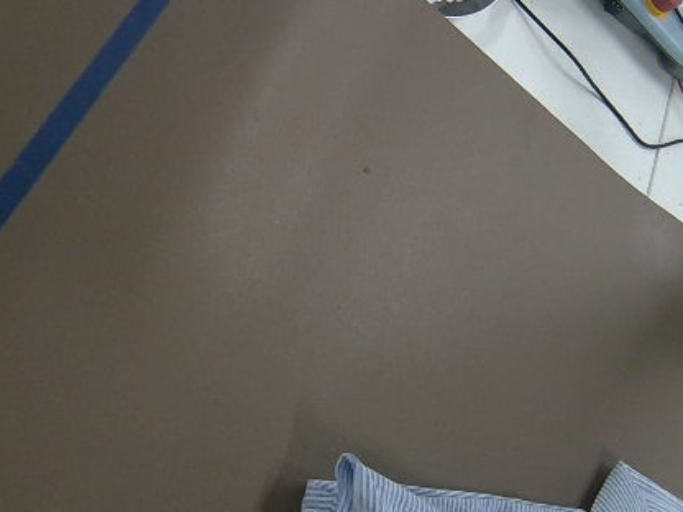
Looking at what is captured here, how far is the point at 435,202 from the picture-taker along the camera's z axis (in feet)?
1.257

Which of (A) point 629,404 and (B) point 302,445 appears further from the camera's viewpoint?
(A) point 629,404

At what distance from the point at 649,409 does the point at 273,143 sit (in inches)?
10.35

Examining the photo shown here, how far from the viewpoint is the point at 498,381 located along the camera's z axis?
0.375 m

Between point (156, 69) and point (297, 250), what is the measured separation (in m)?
0.095

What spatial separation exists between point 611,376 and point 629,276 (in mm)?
65

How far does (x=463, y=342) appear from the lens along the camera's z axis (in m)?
0.370

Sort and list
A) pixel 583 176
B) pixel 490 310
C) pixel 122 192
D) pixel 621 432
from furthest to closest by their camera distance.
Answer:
pixel 583 176 > pixel 621 432 > pixel 490 310 > pixel 122 192

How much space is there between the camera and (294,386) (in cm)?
31.6

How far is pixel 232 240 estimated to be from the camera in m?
0.317

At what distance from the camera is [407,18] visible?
15.96 inches

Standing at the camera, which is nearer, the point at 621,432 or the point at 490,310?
the point at 490,310

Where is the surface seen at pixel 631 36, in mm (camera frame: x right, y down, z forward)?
(269, -204, 708)

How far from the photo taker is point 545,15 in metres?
0.646

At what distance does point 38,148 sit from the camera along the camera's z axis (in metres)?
0.284

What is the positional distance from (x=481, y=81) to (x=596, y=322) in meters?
0.149

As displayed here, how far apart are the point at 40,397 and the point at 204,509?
0.072 m

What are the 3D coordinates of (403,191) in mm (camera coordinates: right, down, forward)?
(30, -32, 374)

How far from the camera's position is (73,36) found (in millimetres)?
302

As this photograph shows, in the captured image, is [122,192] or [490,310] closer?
[122,192]

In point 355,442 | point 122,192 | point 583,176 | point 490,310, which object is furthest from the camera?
point 583,176

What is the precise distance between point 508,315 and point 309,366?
0.398 feet

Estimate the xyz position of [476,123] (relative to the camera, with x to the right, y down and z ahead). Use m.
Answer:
(0.073, -0.072, 0.414)
